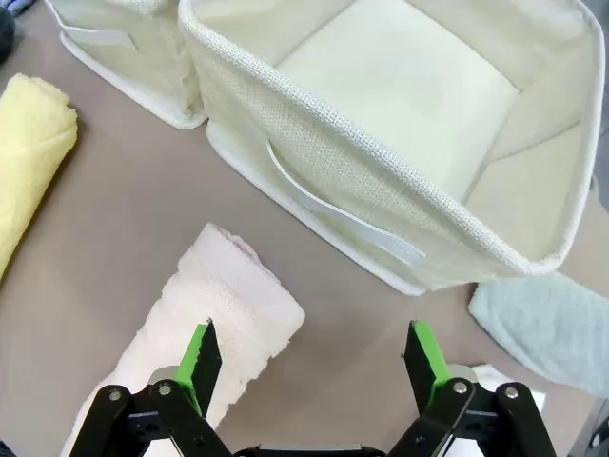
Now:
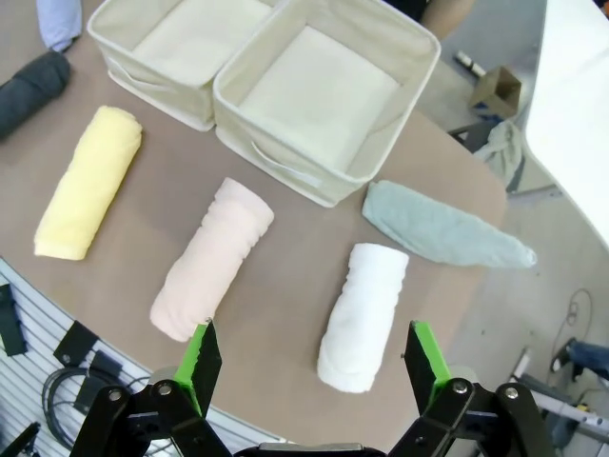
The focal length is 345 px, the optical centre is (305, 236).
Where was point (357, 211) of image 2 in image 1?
[460, 305]
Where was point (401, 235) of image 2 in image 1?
[529, 350]
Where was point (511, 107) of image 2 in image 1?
hidden
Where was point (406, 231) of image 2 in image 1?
[545, 347]
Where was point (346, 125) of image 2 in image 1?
[447, 143]
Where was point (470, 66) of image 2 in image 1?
hidden
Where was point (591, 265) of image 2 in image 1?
out of view
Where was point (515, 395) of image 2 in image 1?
on the gripper
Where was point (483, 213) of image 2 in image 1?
out of view
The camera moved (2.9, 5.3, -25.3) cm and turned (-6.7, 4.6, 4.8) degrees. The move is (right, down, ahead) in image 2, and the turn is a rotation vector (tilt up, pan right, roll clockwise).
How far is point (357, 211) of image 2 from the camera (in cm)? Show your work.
In image 1: (460, 305)
Lens distortion: too large to triangulate
Depth ~ 53.2 cm
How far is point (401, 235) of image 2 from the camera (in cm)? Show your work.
In image 1: (529, 350)
Lens distortion: too large to triangulate
Depth ~ 51.3 cm
